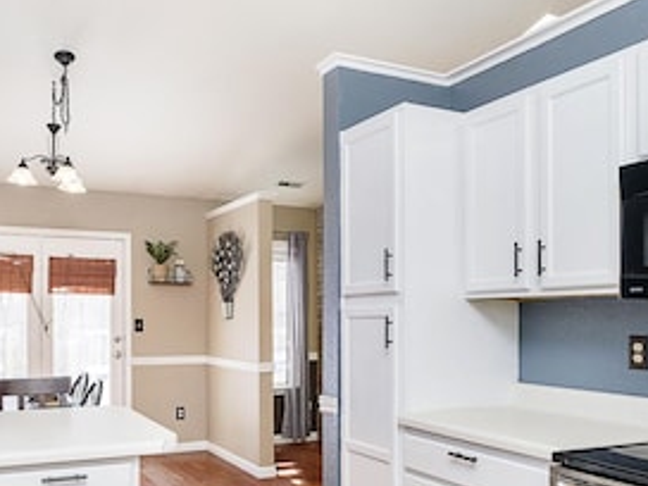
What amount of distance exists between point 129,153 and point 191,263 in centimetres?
145

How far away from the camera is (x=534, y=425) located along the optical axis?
7.85ft

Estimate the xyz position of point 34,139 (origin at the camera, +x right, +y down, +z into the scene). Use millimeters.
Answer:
(-2127, -735, 4970)

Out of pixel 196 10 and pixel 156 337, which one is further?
pixel 156 337

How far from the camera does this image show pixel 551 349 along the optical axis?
2803mm

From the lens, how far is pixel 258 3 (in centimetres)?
353

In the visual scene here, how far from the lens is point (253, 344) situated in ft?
17.9

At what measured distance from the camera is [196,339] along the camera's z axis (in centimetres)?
632

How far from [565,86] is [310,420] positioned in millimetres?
4986

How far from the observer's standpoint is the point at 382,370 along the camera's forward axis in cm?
278

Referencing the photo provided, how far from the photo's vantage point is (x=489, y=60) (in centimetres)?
317

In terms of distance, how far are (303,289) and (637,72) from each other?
4.86 m

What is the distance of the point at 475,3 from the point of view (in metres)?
3.51

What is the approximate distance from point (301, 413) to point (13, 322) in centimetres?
285

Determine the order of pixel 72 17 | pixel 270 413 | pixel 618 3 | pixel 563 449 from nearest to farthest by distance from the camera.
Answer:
pixel 563 449 → pixel 618 3 → pixel 72 17 → pixel 270 413

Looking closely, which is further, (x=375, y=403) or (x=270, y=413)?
(x=270, y=413)

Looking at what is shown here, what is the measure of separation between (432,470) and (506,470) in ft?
1.29

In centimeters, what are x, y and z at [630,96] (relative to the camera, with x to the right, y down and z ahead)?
(94, -44, 225)

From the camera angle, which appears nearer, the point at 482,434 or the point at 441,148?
the point at 482,434

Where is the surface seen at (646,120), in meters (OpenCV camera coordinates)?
(0.97, -0.36, 2.20)

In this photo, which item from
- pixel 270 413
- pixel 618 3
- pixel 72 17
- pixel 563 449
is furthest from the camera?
pixel 270 413

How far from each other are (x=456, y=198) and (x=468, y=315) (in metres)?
0.48

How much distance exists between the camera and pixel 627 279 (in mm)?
2135
